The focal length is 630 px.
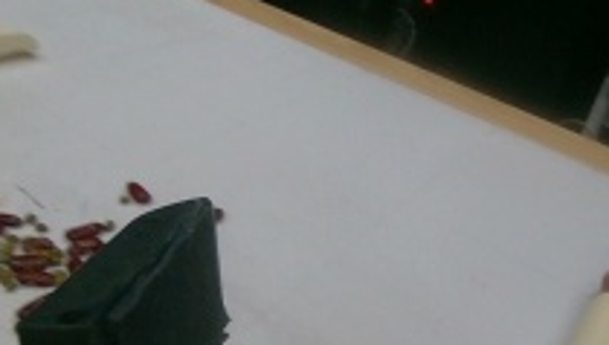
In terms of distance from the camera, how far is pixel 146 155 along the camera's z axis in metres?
0.37

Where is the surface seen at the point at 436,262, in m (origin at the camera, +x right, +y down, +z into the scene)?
(0.068, 0.046, 0.317)

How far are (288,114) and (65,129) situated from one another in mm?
136

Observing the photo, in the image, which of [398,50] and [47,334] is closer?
[47,334]

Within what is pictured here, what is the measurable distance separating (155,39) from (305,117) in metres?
0.15

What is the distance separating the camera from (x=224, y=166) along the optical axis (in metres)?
0.37

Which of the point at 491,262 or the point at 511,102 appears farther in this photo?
the point at 511,102

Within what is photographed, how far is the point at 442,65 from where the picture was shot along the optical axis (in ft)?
6.63

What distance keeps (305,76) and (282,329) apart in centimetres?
26.7

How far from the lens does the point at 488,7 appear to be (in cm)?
184.1

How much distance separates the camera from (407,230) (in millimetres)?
337

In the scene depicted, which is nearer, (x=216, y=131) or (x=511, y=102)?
(x=216, y=131)

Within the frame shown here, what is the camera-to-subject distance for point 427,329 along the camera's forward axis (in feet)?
0.90

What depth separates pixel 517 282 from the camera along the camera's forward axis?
0.31 meters

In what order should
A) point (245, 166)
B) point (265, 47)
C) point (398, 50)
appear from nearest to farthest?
point (245, 166) < point (265, 47) < point (398, 50)

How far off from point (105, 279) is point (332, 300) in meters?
0.22

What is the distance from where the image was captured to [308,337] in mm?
263

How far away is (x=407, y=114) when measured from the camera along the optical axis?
0.46 metres

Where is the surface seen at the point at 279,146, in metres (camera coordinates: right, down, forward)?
(-0.014, -0.016, 0.396)

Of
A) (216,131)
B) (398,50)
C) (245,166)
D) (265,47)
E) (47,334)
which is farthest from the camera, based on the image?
(398,50)

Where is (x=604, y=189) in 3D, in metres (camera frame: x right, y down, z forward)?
(0.206, 0.011, 0.410)

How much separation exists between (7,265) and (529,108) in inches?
68.89

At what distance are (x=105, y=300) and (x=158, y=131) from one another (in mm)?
328
